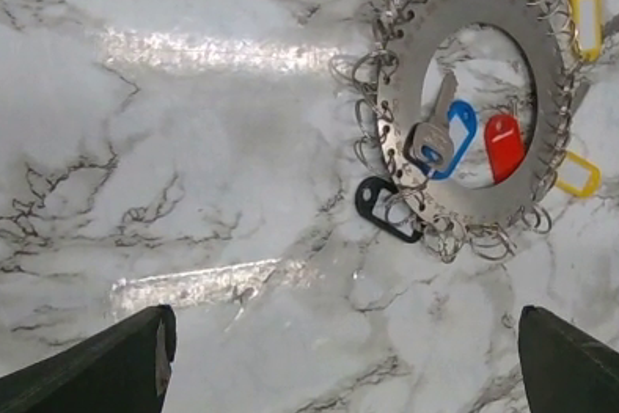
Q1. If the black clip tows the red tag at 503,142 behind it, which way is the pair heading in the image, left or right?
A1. left

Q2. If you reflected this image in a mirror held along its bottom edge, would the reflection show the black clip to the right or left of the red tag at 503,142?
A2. left

